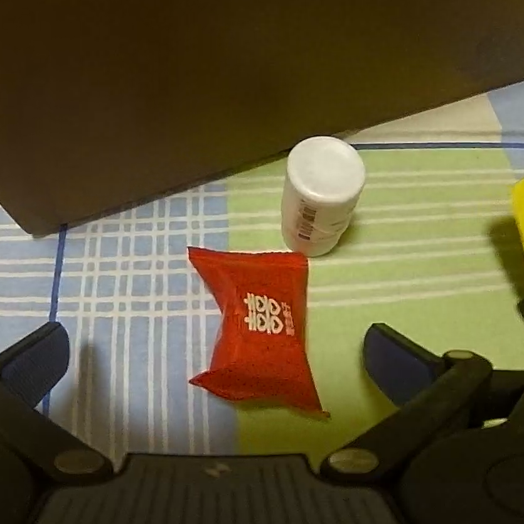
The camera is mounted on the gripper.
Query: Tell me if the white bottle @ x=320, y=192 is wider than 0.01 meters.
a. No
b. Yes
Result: b
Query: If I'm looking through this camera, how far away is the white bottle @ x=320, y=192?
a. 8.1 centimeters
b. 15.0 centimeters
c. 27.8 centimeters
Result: b
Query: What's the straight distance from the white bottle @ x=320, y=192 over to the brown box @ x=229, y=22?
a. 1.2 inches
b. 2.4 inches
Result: b
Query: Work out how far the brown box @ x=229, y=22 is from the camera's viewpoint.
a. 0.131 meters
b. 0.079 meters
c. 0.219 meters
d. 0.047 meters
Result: a
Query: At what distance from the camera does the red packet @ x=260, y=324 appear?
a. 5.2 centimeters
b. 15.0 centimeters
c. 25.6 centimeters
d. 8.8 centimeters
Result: b
